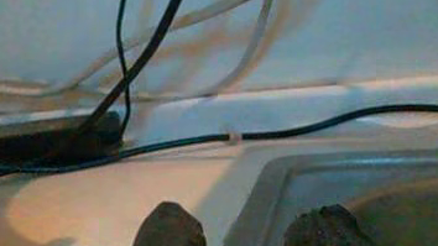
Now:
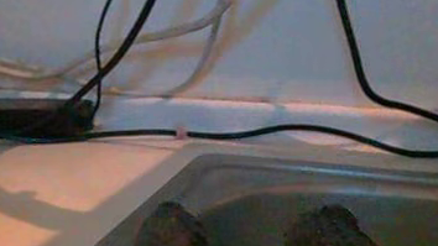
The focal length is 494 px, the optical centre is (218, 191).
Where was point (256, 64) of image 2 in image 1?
[322, 38]
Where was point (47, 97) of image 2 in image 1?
[64, 115]
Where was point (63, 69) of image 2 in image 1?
[79, 79]
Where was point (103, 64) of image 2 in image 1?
[129, 65]
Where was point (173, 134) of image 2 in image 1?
[226, 139]
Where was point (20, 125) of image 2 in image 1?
[36, 153]
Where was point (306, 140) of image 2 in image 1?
[393, 124]
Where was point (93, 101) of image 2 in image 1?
[121, 112]
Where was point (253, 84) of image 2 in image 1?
[319, 64]
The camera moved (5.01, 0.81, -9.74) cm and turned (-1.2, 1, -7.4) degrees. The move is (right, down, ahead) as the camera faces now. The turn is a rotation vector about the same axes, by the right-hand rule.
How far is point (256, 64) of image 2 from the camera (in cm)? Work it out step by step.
In image 1: (322, 38)
Lens distortion: small
Without the rotation = (322, 38) rotated by (1.2, -1, 7.4) degrees = (333, 41)
Shift in x = 333 - 256 = 77 px
Pixels from centre = 333 - 218 = 115 px
Depth = (focal length · move right - pixels from centre · move ahead) / shift = (494 · 5.01 - 115 · (-9.74)) / 77 = (2474.94 - (-1120.1)) / 77 = 3595.04 / 77 = 46.7 cm
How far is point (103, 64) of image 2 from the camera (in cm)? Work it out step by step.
In image 1: (129, 65)
Lens distortion: small
Without the rotation = (129, 65) rotated by (1.2, -1, 7.4) degrees = (137, 42)
Shift in x = 137 - 103 = 34 px
Pixels from centre = 137 - 218 = -81 px
Depth = (focal length · move right - pixels from centre · move ahead) / shift = (494 · 5.01 - (-81) · (-9.74)) / 34 = (2474.94 - 788.94) / 34 = 1686 / 34 = 49.6 cm
